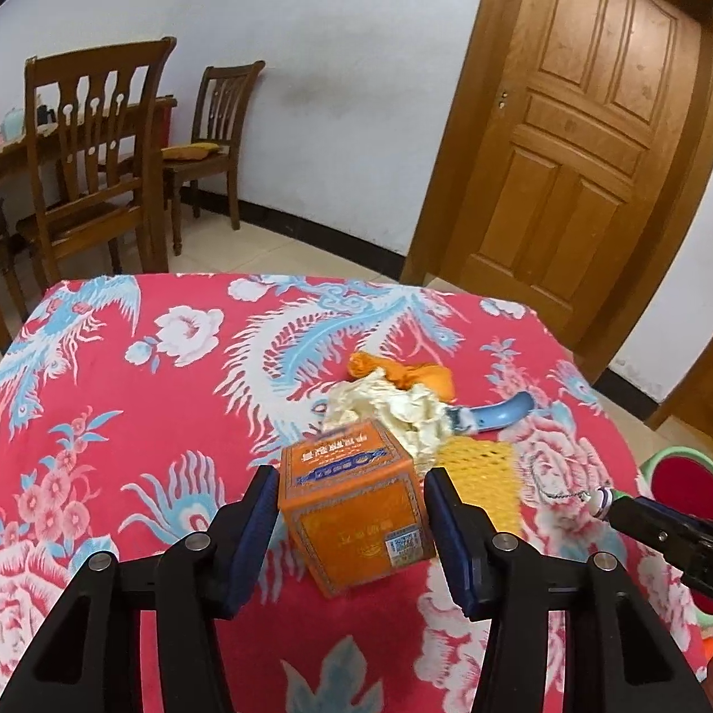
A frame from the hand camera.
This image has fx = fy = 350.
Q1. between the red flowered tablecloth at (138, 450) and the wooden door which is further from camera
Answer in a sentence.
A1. Of the red flowered tablecloth and the wooden door, the one sitting further away is the wooden door.

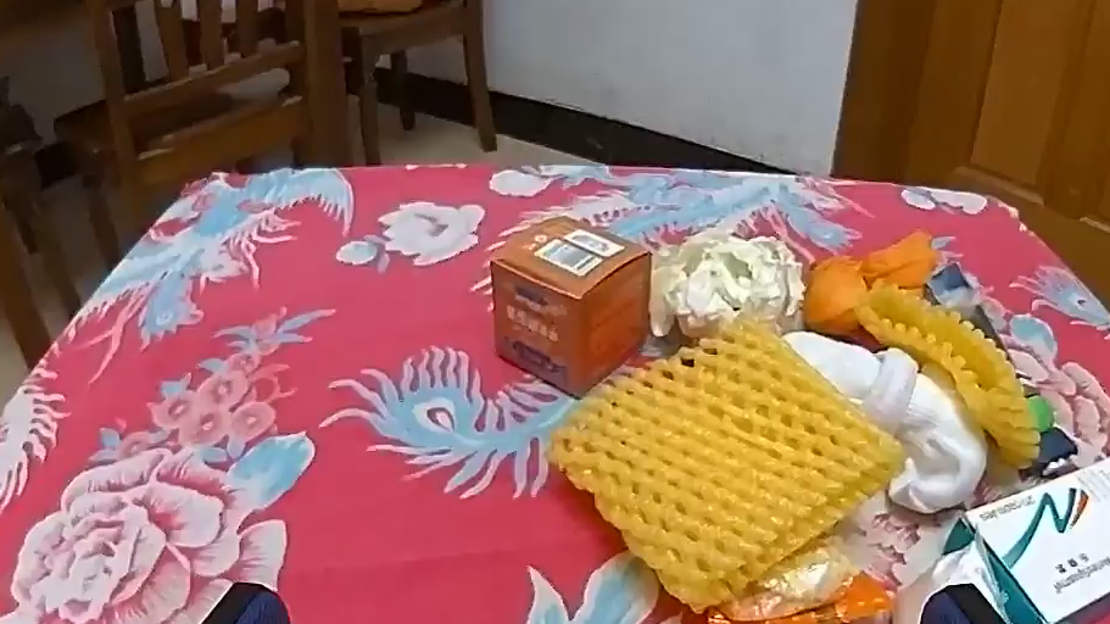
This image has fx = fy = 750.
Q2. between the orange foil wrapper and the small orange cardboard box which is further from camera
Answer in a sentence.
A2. Of the orange foil wrapper and the small orange cardboard box, the one sitting further away is the small orange cardboard box.

